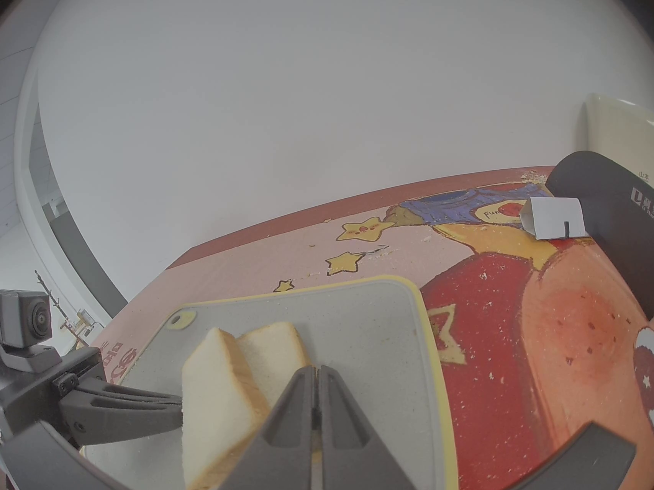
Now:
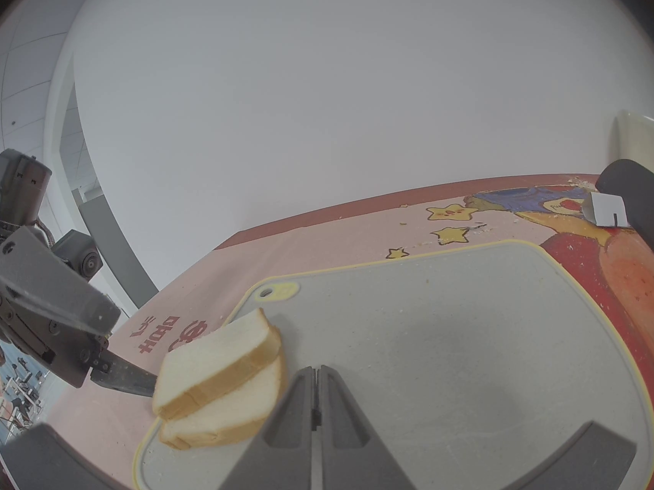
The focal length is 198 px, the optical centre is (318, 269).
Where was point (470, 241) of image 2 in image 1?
[358, 271]
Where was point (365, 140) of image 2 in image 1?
[295, 152]
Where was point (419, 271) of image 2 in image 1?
[285, 312]
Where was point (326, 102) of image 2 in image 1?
[254, 115]
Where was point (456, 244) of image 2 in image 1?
[342, 275]
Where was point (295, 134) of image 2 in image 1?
[229, 150]
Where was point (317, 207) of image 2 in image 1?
[258, 221]
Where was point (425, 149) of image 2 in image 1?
[357, 155]
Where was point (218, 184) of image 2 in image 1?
[168, 202]
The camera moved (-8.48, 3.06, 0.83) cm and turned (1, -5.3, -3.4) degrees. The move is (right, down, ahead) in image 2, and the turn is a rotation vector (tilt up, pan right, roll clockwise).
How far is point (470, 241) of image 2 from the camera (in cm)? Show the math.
In image 1: (358, 271)
Lens distortion: too large to triangulate
Depth by eye ≈ 14.4 cm
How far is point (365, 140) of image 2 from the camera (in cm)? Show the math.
In image 1: (295, 152)
Lens distortion: too large to triangulate
Depth by eye ≈ 31.7 cm
